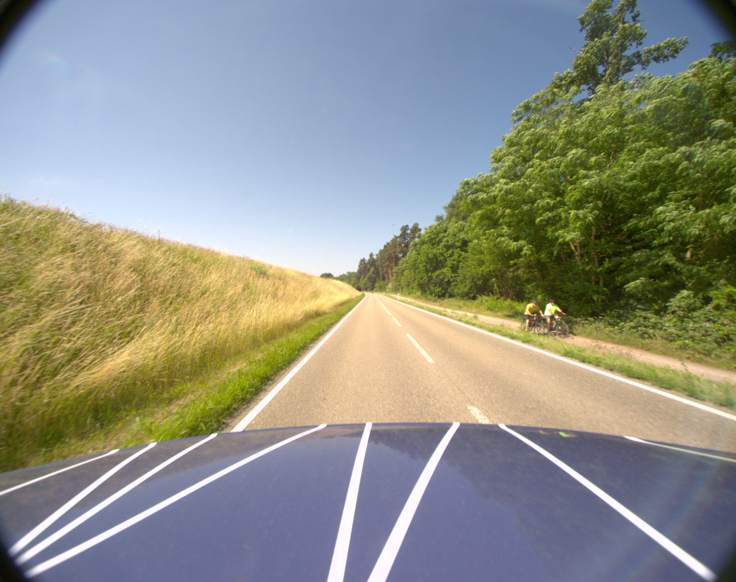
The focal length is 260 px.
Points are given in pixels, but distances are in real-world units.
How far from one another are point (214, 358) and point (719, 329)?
51.7ft

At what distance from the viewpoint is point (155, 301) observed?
723cm

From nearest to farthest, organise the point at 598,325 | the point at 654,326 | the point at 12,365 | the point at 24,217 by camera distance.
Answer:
the point at 12,365 < the point at 24,217 < the point at 654,326 < the point at 598,325

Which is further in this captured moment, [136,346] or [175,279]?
[175,279]

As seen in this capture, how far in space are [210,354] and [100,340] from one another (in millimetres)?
1909

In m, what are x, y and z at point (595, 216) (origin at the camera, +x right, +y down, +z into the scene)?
(8.39, -2.88, 9.61)

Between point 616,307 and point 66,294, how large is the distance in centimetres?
2018

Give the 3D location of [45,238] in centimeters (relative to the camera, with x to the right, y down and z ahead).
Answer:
(-964, -166, 769)

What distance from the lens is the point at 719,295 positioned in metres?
9.02

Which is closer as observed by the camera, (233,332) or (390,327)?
(233,332)

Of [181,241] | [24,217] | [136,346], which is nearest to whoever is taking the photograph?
[136,346]

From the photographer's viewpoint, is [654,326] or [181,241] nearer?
[654,326]

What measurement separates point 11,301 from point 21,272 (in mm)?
1463

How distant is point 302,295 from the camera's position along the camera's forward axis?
21.2m

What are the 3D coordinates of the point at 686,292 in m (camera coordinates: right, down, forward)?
(12.38, -0.05, 10.09)

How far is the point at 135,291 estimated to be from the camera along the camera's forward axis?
746cm

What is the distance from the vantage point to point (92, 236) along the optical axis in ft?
27.4

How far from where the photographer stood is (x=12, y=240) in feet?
20.8

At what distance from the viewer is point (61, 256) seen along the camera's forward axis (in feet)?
20.5

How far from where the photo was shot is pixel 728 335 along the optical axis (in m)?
8.05

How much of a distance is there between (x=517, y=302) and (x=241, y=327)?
27.3 m

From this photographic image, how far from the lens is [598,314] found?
13.3m

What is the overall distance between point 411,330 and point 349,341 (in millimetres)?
3132
